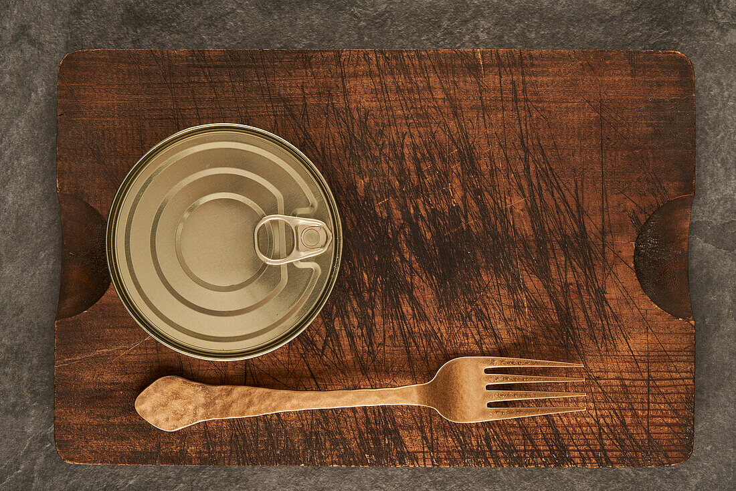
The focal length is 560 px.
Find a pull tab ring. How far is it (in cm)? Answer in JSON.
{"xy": [302, 239], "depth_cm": 20.3}
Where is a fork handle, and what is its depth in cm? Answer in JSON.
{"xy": [250, 401], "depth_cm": 22.2}
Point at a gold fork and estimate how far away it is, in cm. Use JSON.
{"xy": [437, 393], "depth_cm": 22.2}
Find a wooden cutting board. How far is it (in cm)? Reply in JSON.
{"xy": [421, 249], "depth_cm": 22.7}
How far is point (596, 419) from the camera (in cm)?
22.7
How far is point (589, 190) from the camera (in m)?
0.227
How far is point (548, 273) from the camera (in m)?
0.227
